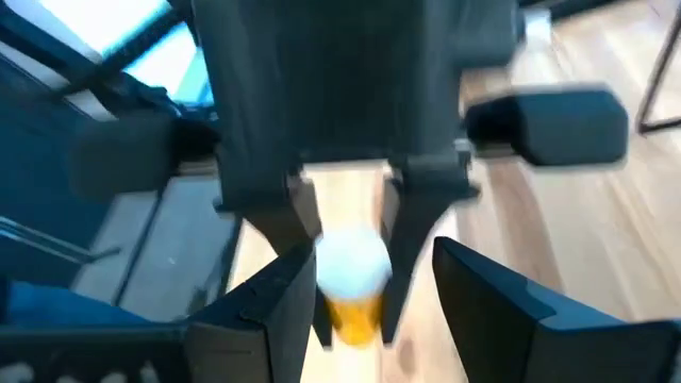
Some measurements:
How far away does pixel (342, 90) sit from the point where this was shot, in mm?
95 millimeters
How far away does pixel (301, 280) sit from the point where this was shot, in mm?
82 millimeters
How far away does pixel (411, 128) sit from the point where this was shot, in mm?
101 millimeters
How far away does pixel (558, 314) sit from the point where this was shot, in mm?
60 millimeters
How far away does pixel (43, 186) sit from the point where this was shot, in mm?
1943 millimeters
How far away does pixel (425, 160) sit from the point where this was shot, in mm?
104 millimeters
